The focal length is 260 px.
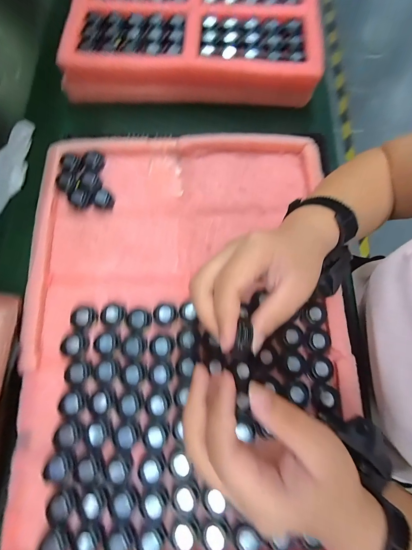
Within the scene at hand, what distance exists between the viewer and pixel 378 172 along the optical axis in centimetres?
30.3

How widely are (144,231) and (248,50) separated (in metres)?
0.296

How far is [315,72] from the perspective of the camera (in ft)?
1.155

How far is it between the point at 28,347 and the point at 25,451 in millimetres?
111

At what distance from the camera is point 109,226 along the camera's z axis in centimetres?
34.4

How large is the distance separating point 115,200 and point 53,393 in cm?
24.5

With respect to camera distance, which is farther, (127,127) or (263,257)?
(127,127)

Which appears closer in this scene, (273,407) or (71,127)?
(273,407)

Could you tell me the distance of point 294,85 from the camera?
1.220 ft

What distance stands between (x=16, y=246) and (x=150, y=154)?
0.791ft

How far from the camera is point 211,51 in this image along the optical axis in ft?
1.183

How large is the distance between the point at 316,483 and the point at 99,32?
56.9 cm

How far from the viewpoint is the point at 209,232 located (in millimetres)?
348

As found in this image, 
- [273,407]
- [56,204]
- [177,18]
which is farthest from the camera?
[177,18]

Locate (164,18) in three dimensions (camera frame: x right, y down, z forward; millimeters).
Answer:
(-62, -381, 387)

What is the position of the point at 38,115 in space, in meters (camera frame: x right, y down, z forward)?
(-0.258, -0.246, 0.400)

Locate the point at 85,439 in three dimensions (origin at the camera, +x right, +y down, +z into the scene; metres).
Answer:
(-0.128, 0.173, 0.276)

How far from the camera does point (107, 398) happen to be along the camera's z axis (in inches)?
11.16

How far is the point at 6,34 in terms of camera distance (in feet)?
3.664

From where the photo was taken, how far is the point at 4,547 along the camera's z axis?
255mm

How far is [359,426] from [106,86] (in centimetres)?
52.4

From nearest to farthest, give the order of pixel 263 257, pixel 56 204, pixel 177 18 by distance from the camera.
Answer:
1. pixel 263 257
2. pixel 56 204
3. pixel 177 18

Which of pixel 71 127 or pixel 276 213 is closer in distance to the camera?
pixel 276 213
